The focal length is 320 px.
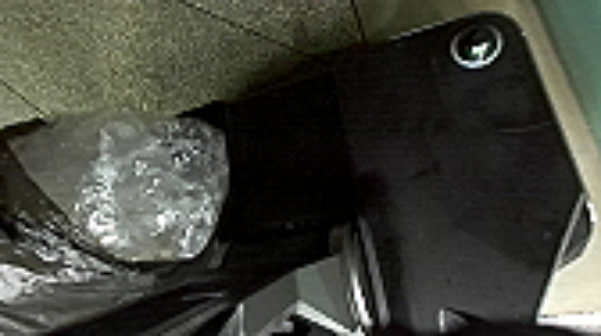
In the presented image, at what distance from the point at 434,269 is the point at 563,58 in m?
0.51

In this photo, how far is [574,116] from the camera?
57.9 centimetres

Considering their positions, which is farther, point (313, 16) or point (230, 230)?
point (313, 16)

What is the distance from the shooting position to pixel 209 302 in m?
0.21

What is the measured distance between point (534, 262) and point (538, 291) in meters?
0.03

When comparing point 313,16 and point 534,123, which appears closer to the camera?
point 534,123

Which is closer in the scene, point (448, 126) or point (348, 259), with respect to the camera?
point (348, 259)

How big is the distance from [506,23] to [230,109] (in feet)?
1.30

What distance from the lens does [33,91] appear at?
1039mm

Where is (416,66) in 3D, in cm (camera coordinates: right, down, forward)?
(15.0, -13.0, 41.3)

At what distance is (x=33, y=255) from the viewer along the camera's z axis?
272 millimetres

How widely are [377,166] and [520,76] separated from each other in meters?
0.19

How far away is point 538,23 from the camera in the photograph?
2.030 feet

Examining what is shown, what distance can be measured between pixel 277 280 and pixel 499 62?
35.2cm

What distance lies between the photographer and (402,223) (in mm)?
381

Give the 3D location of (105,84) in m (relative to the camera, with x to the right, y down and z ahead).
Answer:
(-0.602, -0.261, 1.003)

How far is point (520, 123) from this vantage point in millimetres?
362

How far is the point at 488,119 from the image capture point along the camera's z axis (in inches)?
14.73

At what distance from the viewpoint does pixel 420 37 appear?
418 millimetres

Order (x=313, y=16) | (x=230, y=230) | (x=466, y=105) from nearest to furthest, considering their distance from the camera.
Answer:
(x=466, y=105) → (x=230, y=230) → (x=313, y=16)

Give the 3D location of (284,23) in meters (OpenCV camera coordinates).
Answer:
(-0.038, -0.363, 0.810)

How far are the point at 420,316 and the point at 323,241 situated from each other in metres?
0.14

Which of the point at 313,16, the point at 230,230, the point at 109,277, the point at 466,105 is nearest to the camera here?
the point at 109,277
